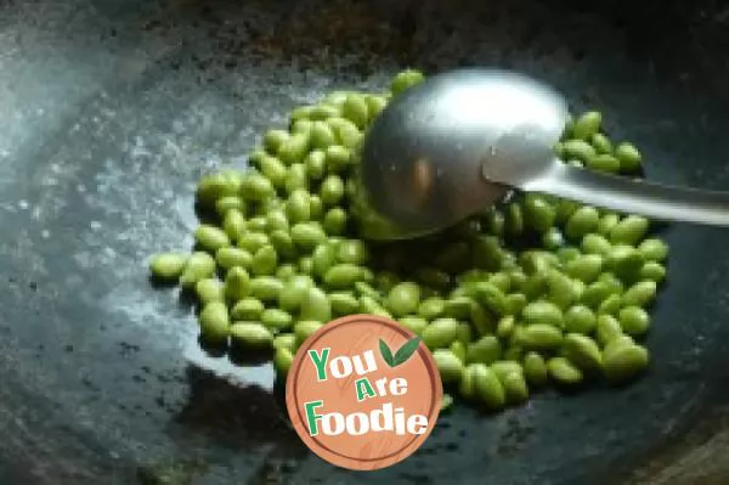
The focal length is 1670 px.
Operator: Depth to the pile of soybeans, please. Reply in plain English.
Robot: 54.3 cm or so.
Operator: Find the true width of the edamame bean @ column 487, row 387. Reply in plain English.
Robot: My estimate is 0.8 cm.
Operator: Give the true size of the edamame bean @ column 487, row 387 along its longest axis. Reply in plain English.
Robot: 1.6 cm end to end.
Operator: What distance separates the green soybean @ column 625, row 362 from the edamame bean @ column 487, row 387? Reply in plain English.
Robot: Somewhere around 4.3 cm.
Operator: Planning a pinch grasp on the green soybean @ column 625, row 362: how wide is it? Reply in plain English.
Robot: Just about 1.1 cm.
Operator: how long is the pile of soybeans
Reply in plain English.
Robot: It measures roughly 16.2 cm.
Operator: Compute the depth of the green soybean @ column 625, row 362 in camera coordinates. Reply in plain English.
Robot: Looks like 51.0 cm.
